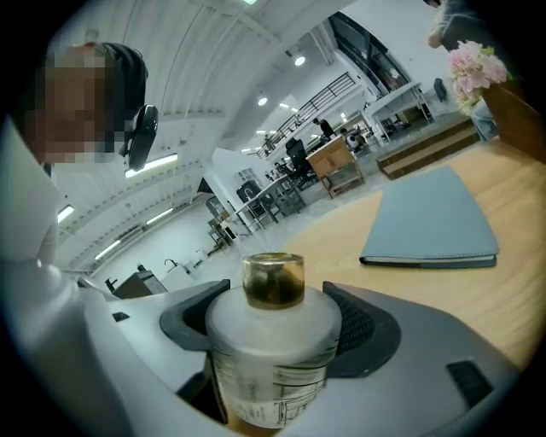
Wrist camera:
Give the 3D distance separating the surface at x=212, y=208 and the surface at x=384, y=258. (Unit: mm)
Roughly 5398 mm.
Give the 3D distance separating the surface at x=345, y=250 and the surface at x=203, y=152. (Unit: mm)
Roughly 4337 mm.
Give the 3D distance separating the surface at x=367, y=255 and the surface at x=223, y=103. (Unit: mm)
Roughly 3435 mm.
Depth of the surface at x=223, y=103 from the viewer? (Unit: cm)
Roughly 210.0 cm.
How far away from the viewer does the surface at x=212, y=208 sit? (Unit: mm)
Roughly 4808 mm.
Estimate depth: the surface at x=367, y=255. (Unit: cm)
Roughly 13.2 cm.
